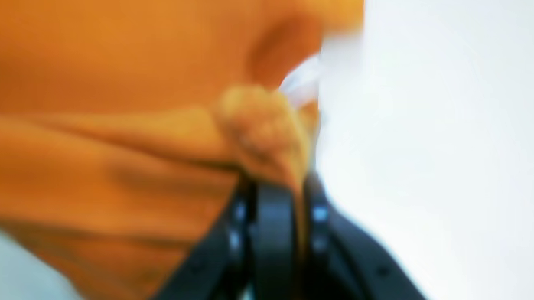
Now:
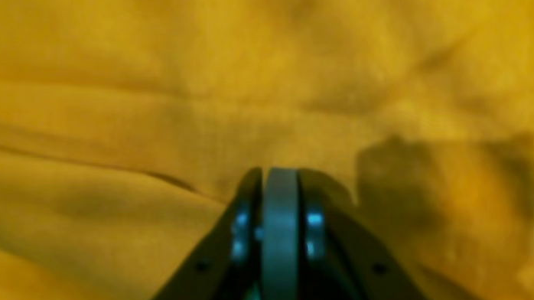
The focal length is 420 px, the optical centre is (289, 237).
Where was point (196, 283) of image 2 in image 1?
on the gripper
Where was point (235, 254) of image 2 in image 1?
on the gripper
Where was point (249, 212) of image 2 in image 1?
on the gripper
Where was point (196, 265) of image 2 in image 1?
on the gripper
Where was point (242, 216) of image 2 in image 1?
on the gripper
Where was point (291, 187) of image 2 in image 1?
on the gripper
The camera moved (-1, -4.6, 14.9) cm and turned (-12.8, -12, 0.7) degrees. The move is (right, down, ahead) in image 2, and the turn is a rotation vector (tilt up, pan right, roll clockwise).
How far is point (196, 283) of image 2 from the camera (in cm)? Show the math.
Match in image 1: it moves with the camera, so can't triangulate
Estimated depth ≈ 7.8 cm
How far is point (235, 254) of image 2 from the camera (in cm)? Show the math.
Match in image 1: it moves with the camera, so can't triangulate
Estimated depth ≈ 8.6 cm
